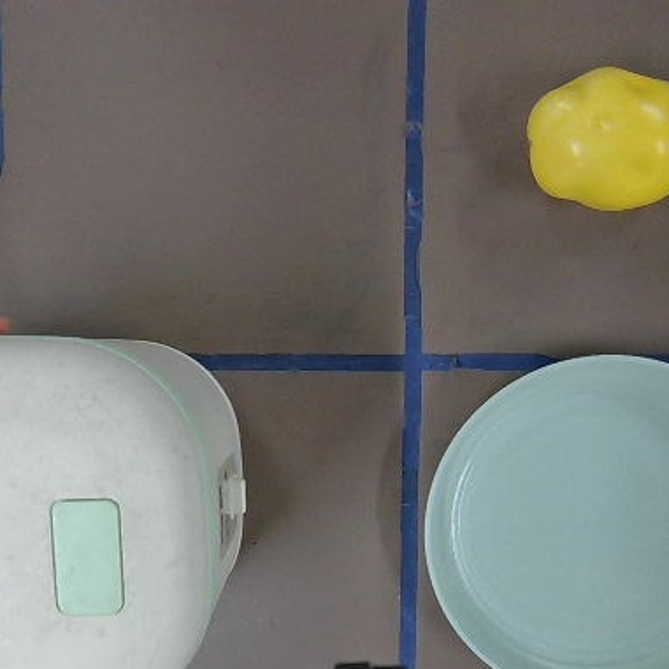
The width across the button at (83, 525) works out to 2.6 cm.
The length of the button at (83, 525) is about 4.5 cm.
